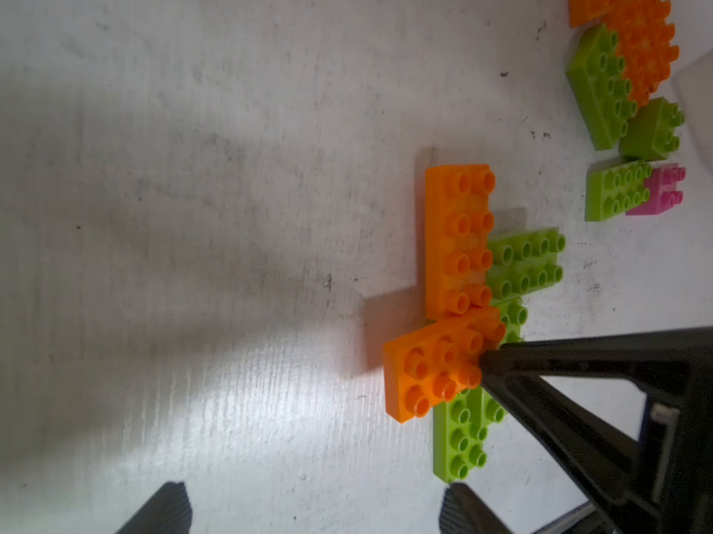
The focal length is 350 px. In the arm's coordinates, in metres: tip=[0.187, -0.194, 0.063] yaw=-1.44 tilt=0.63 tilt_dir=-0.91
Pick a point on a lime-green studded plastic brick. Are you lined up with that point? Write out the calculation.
Lime-green studded plastic brick: at (600, 87)
Spot straight below the gripper: (246, 420)
Error right in the picture ≈ 0.215 m
Error up in the picture ≈ 0.148 m
Picture right, in the arm's axes = (cos(yaw), sin(yaw)) = (cos(-1.44), sin(-1.44)) = (0.130, -0.991)
Picture up, in the arm's axes = (-sin(yaw), cos(yaw)) = (0.991, 0.130)
Move = error right · picture right + error up · picture up = 0.215 · (0.130, -0.991) + 0.148 · (0.991, 0.130) = (0.175, -0.194) m
Target = tip + move = (0.187, -0.194) + (0.175, -0.194) = (0.362, -0.388) m
Length of the move = √(0.175² + (-0.194)²) = 0.261 m
Lined up (within 0.02 m)? 0.261 ≥ 0.02, so no
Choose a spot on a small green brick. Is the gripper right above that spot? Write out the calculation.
Small green brick: at (617, 191)
Spot straight below the gripper: (246, 420)
Error right in the picture ≈ 0.263 m
Error up in the picture ≈ 0.096 m
Picture right, in the arm's axes = (cos(yaw), sin(yaw)) = (cos(-1.44), sin(-1.44)) = (0.130, -0.991)
Picture up, in the arm's axes = (-sin(yaw), cos(yaw)) = (0.991, 0.130)
Move = error right · picture right + error up · picture up = 0.263 · (0.130, -0.991) + 0.096 · (0.991, 0.130) = (0.129, -0.248) m
Target = tip + move = (0.187, -0.194) + (0.129, -0.248) = (0.316, -0.442) m
Length of the move = √(0.129² + (-0.248)²) = 0.280 m
Lined up (within 0.02 m)? 0.280 ≥ 0.02, so no
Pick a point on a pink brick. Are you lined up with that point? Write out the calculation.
Pink brick: at (662, 182)
Spot straight below the gripper: (246, 420)
Error right in the picture ≈ 0.307 m
Error up in the picture ≈ 0.103 m
Picture right, in the arm's axes = (cos(yaw), sin(yaw)) = (cos(-1.44), sin(-1.44)) = (0.130, -0.991)
Picture up, in the arm's axes = (-sin(yaw), cos(yaw)) = (0.991, 0.130)
Move = error right · picture right + error up · picture up = 0.307 · (0.130, -0.991) + 0.103 · (0.991, 0.130) = (0.142, -0.291) m
Target = tip + move = (0.187, -0.194) + (0.142, -0.291) = (0.329, -0.485) m
Length of the move = √(0.142² + (-0.291)²) = 0.324 m
Lined up (within 0.02 m)? 0.324 ≥ 0.02, so no
